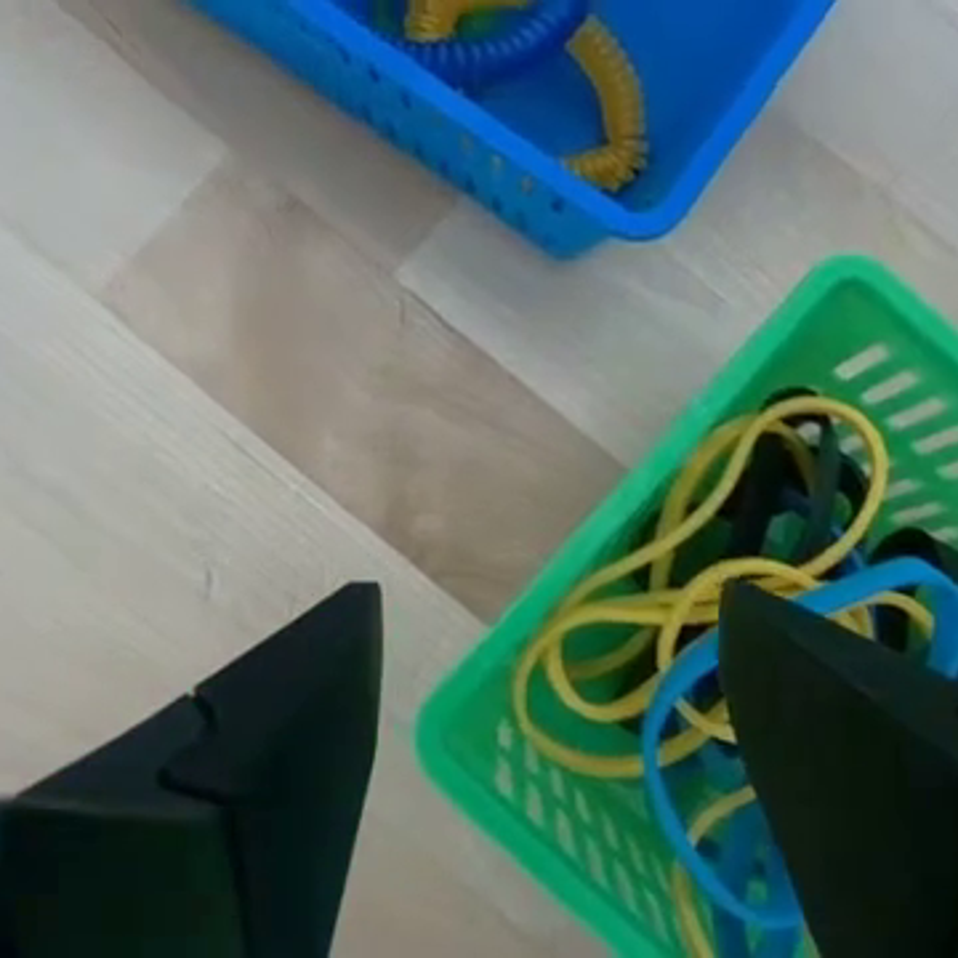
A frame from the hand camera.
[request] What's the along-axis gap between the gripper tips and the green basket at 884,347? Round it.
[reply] It's 0.06 metres.
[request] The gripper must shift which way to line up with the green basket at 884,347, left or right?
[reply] Looks like right.
